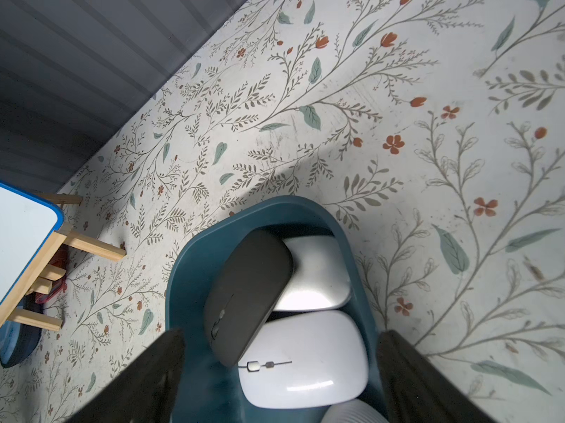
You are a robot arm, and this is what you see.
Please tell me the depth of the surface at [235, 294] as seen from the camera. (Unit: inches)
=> 7.5 inches
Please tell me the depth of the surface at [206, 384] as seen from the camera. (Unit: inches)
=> 8.2 inches
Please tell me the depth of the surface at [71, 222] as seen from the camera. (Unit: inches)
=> 18.8 inches
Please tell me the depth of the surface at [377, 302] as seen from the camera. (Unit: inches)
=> 7.4 inches
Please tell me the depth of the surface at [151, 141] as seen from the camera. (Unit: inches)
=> 15.8 inches
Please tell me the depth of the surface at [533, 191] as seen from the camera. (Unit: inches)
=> 6.2 inches
